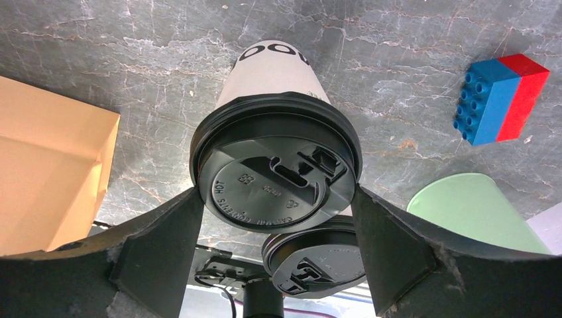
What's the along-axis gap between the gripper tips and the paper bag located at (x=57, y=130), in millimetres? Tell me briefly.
67 millimetres from the fingertips.
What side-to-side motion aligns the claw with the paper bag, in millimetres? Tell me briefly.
Looks like 162 millimetres left.
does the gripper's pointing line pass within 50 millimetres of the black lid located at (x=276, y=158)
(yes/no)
Yes
